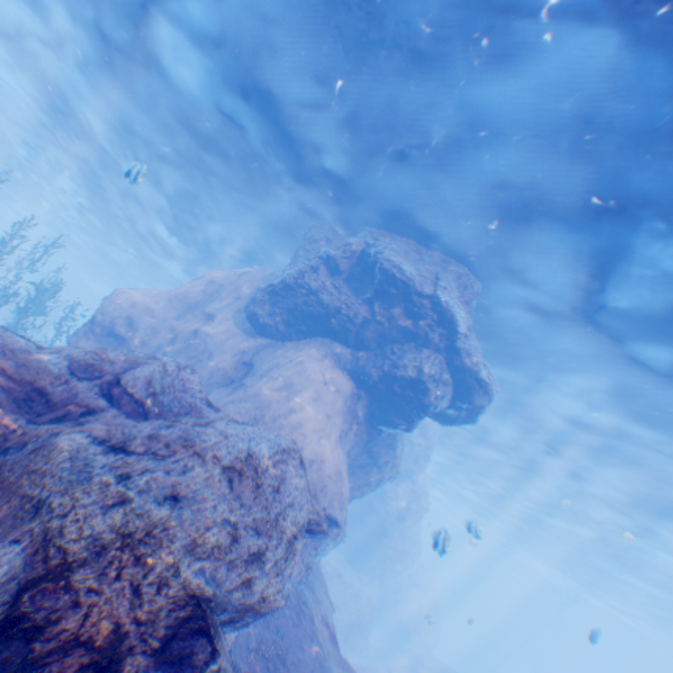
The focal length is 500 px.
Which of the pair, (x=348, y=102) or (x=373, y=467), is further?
(x=373, y=467)

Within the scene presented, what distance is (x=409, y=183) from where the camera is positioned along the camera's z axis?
12861 mm

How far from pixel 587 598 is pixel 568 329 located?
177ft

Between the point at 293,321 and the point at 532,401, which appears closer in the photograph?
the point at 293,321

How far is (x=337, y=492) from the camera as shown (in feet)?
38.6

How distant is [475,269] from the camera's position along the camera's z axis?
14917 mm

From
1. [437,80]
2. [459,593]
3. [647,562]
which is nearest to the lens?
[437,80]

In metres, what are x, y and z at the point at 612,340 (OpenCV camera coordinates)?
(7.30, -0.02, 14.69)

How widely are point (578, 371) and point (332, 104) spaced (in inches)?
453

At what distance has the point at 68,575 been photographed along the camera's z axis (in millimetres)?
3590

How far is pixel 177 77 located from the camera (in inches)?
533

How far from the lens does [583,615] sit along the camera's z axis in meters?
73.9

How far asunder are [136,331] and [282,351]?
485 centimetres

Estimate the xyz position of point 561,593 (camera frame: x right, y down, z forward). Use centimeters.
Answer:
(2578, 2976, 6717)

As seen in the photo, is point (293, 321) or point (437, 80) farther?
point (293, 321)

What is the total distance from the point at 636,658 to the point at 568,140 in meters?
93.8

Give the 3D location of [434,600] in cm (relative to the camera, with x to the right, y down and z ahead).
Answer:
(649, 1822, 3885)

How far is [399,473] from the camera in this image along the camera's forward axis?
94.0ft

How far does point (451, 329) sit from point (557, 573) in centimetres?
5093

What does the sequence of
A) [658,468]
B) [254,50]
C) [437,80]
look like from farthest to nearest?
1. [658,468]
2. [254,50]
3. [437,80]

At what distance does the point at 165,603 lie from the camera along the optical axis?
388 centimetres

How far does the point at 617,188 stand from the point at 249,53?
850 centimetres

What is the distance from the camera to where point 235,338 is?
14826 millimetres
